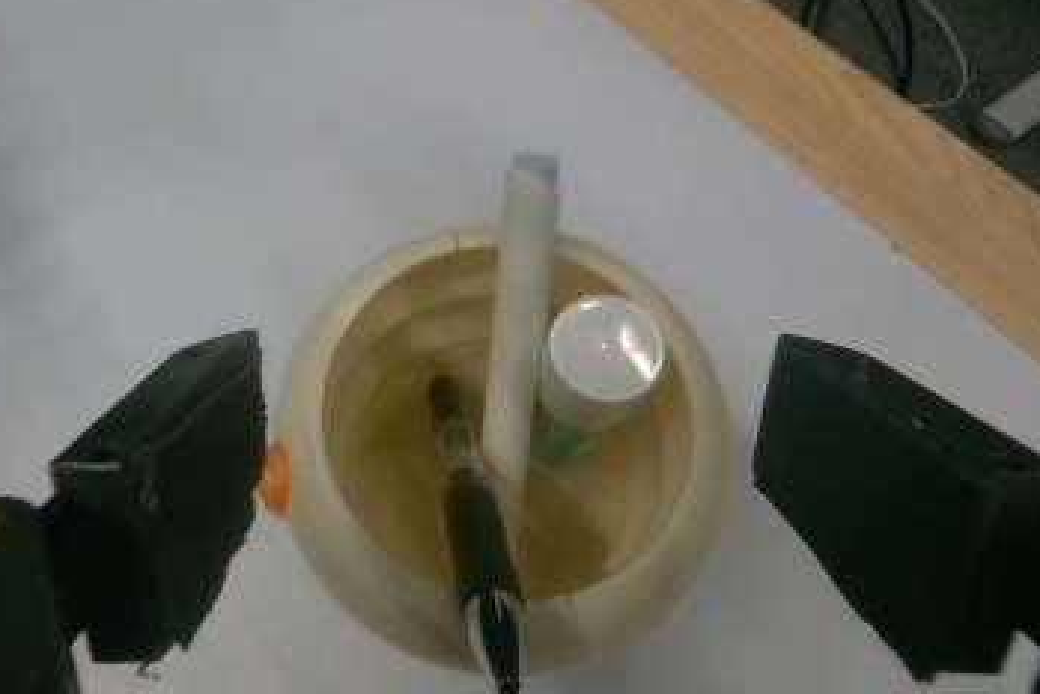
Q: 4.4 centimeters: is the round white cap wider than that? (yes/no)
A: no
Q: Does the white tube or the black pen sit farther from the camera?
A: the white tube
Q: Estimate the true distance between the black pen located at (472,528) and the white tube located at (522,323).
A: 4.7 centimeters
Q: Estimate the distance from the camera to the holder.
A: 12.4 centimeters
